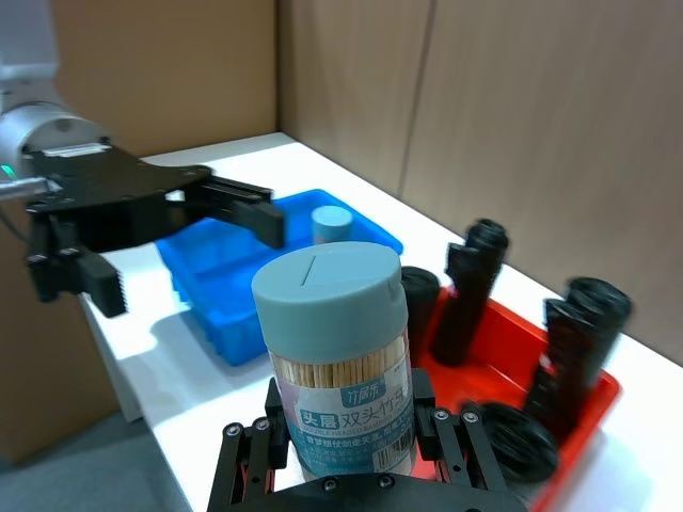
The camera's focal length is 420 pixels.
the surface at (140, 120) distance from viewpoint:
0.760 metres
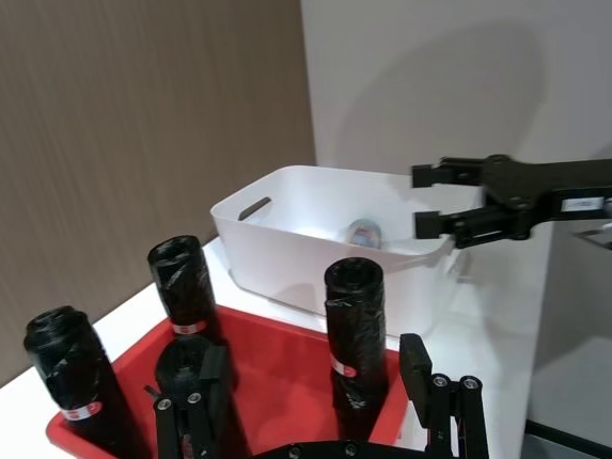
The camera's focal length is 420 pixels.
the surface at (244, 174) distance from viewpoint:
0.767 metres
